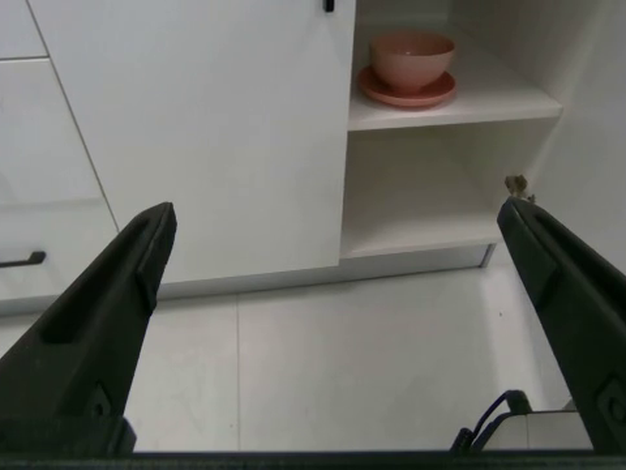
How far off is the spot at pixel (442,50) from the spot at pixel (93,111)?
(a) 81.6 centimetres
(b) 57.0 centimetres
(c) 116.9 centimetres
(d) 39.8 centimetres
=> b
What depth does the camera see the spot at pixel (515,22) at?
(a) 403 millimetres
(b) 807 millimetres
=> b
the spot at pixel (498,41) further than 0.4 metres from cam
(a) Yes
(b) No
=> a
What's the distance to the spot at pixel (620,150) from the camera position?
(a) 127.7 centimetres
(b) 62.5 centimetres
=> b
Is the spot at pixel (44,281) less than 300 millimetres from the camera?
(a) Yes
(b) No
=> b
